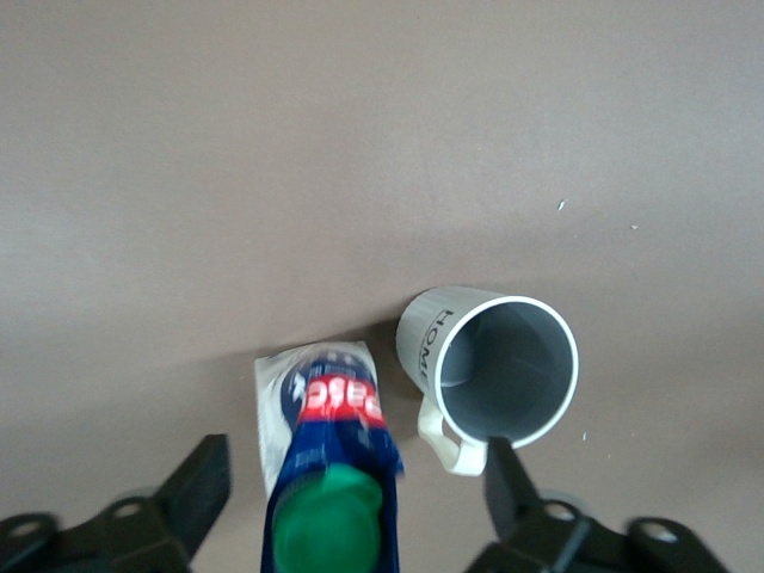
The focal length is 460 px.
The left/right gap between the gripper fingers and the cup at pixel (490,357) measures 0.084 m right.
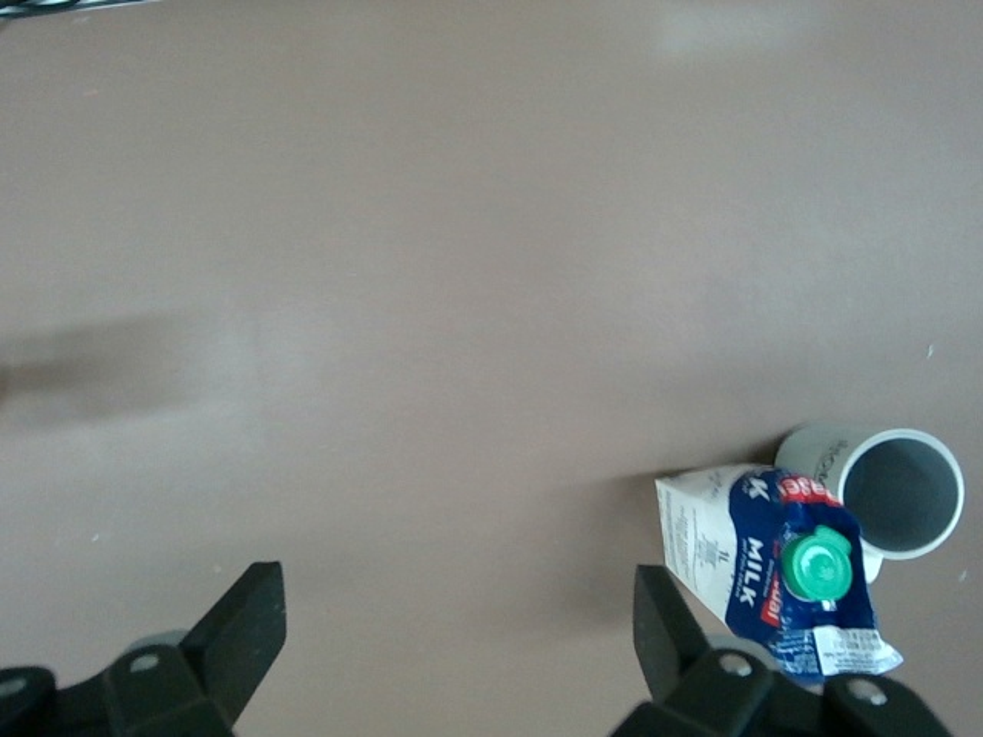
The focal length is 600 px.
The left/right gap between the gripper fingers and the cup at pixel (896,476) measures 0.305 m right.
